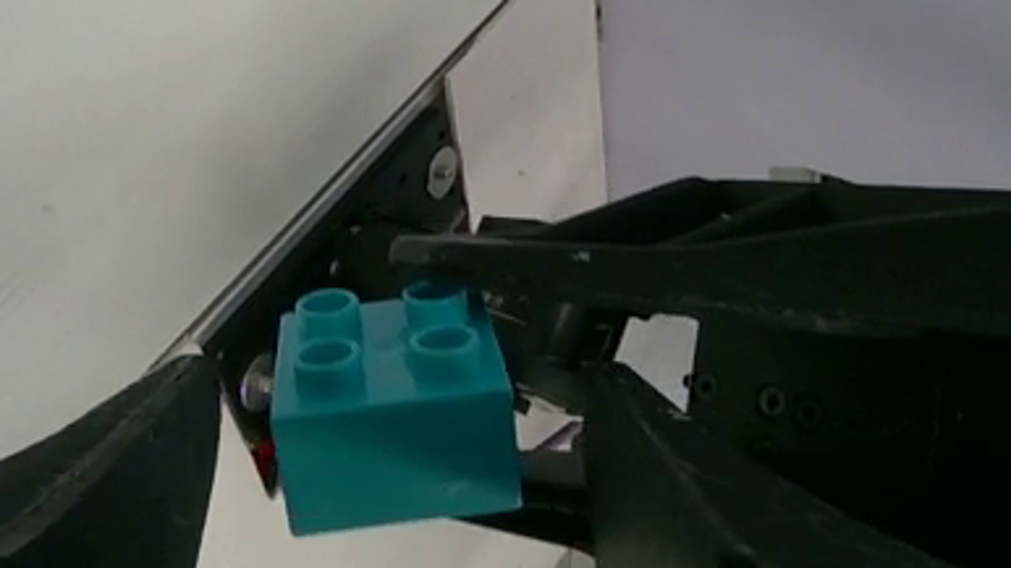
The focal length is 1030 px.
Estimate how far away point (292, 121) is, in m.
0.46
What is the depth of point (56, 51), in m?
0.34
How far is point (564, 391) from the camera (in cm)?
41.6
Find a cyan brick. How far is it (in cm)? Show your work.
Position in the image: (391, 417)
Edge pixels: (272, 417), (511, 390)
Size in pixels = √((511 - 272)² + (417 - 390)²) = 241 px
Real size ≈ 3.1 cm
Depth = focal length × real size / size in pixels = 1030 × 3.1 / 241 = 13.2 cm
